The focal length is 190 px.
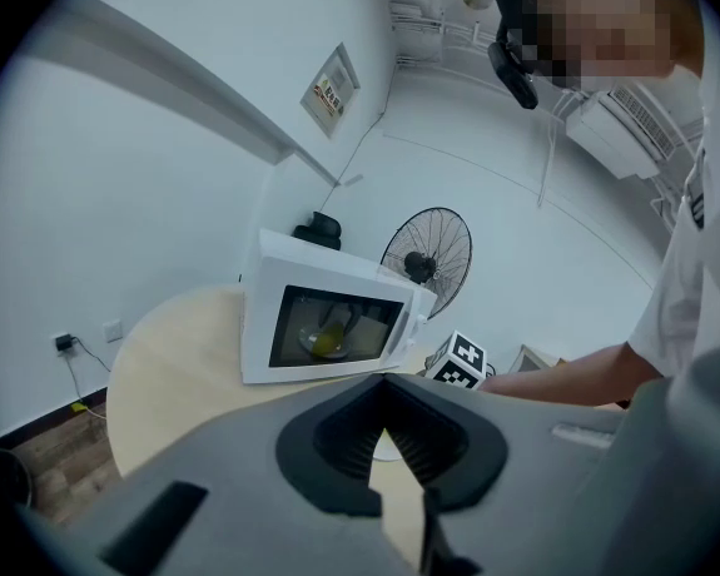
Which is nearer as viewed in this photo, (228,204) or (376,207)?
(228,204)

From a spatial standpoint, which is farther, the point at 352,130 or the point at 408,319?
the point at 352,130

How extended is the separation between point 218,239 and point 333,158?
1.046 m

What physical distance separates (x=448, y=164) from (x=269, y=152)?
146.6cm

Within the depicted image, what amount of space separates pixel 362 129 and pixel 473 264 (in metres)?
1.625

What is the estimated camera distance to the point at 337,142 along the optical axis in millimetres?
1273

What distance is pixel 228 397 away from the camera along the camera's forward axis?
0.272 metres

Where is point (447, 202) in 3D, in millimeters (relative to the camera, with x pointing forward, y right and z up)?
(1477, 767, 764)

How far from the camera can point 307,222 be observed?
4.989 feet

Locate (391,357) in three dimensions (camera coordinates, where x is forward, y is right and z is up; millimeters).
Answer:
(478, 81, -184)

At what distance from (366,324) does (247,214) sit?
1127mm

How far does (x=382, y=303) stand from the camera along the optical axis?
1.302 feet

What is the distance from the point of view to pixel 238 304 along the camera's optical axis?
0.559 m

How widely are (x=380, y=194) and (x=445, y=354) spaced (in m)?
1.686

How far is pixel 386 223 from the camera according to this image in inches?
64.68

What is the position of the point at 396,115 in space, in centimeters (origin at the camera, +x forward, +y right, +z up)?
(145.6, 32.7, 171.6)

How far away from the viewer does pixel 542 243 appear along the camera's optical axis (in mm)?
1282

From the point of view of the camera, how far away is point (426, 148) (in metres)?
1.444

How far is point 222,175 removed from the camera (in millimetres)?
787

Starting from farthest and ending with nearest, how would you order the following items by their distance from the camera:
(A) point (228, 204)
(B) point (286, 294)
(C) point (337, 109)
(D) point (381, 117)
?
(D) point (381, 117)
(C) point (337, 109)
(A) point (228, 204)
(B) point (286, 294)

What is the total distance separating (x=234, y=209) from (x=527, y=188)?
2.354 metres

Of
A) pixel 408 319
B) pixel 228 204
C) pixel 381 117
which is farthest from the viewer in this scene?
pixel 381 117

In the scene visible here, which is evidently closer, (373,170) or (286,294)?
(286,294)
